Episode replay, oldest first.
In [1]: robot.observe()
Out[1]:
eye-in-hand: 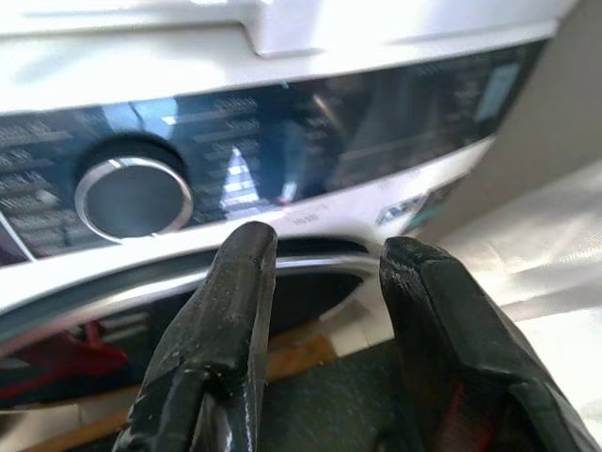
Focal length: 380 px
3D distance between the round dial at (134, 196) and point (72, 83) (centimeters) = 4.9
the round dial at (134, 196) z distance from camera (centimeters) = 16.6
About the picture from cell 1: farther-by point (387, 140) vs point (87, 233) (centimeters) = 5.8
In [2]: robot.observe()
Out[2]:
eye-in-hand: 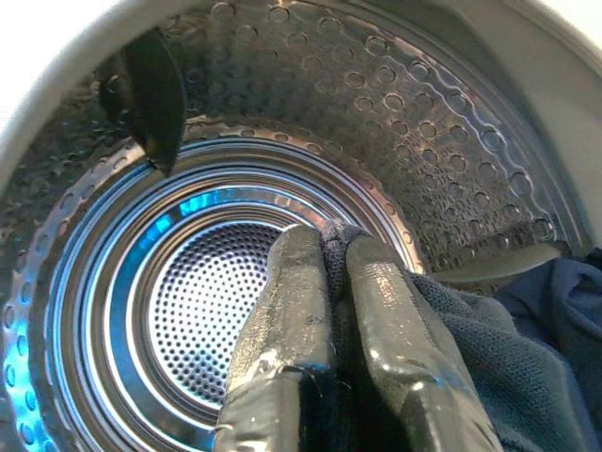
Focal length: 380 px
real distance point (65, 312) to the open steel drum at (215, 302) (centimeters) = 21.9
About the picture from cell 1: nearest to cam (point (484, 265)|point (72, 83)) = point (72, 83)
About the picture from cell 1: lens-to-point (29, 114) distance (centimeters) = 13.5
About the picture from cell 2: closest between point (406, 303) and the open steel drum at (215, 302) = point (406, 303)
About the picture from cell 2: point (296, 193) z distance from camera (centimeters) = 68.3
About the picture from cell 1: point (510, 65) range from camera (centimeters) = 25.8
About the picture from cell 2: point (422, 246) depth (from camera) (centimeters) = 63.0
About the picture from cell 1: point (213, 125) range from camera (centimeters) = 17.7
